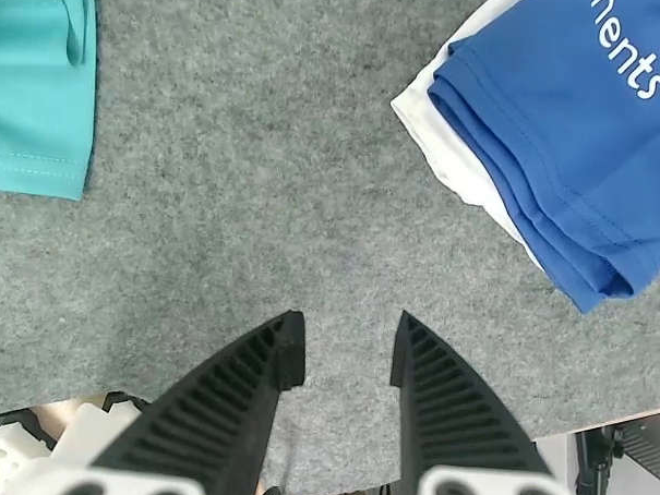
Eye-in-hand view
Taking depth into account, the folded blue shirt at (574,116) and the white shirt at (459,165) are 2.1 inches apart.
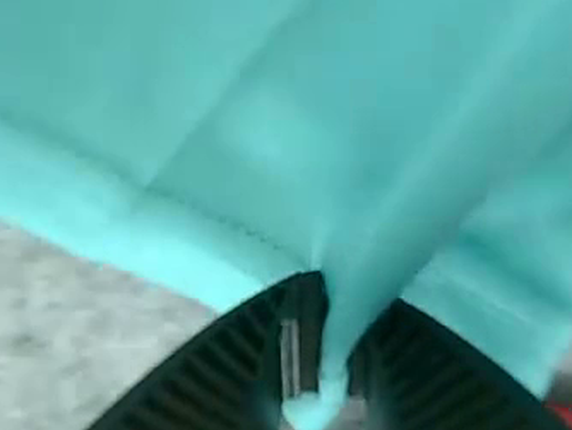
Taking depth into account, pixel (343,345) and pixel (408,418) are 1.0 inches apart.
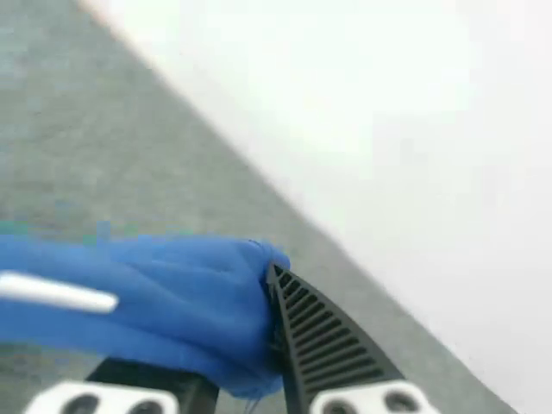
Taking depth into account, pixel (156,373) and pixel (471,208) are 14.1 inches apart.
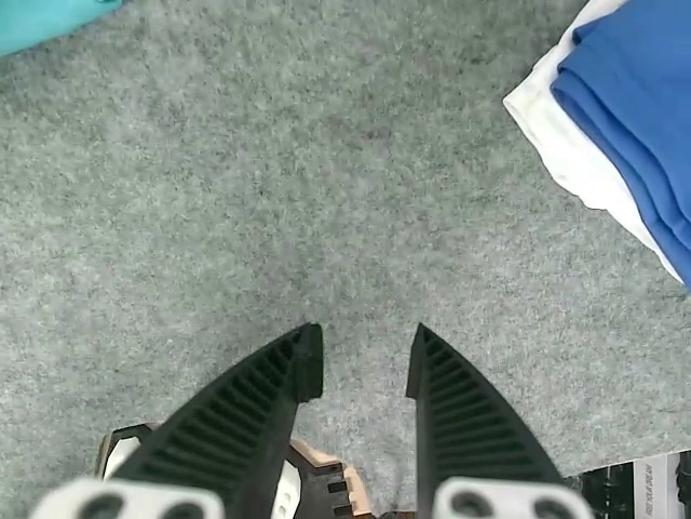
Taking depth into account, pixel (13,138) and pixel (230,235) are 4.0 inches apart.
